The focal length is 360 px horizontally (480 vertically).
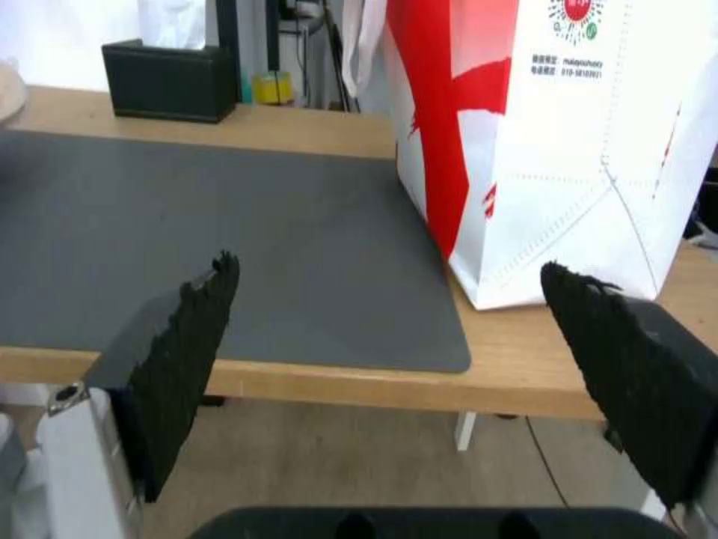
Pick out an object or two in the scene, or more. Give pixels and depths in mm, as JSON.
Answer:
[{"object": "takeout bag", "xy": [568, 150], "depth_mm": 284}]

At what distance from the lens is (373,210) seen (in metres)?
0.47

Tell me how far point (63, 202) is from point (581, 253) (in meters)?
0.56

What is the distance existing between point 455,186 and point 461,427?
3.744ft

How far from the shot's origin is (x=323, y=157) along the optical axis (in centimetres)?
60.2

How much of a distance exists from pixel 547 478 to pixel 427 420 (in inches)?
17.00

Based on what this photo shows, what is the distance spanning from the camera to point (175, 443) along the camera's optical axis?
0.282 feet

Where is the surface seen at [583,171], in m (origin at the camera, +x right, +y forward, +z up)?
(0.179, 0.290, 0.060)

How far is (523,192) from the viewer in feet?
0.96

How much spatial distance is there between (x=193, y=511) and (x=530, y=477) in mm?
1095

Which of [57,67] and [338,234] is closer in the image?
[338,234]

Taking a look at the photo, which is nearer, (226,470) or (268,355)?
(268,355)

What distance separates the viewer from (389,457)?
1266 millimetres

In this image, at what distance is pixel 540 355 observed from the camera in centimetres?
30.1

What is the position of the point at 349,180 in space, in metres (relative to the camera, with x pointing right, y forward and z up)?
(-0.015, 0.541, 0.101)

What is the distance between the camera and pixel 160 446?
8.0cm

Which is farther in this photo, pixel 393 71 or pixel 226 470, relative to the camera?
pixel 226 470

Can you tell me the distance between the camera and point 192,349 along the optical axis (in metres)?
0.10
